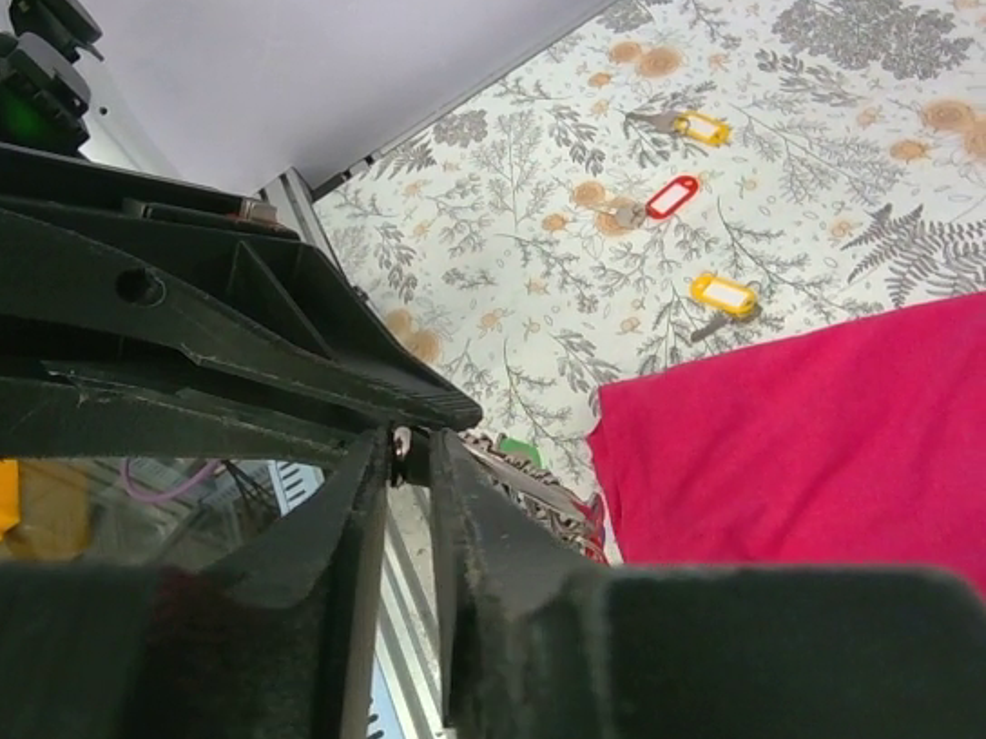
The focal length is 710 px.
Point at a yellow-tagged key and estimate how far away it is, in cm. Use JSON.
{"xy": [718, 292], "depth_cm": 51.9}
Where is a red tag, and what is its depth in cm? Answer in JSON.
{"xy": [678, 192], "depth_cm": 57.8}
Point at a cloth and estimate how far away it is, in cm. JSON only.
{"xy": [827, 446], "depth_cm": 42.5}
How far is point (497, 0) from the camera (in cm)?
75.7
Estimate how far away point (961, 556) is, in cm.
37.0
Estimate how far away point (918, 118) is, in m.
0.522
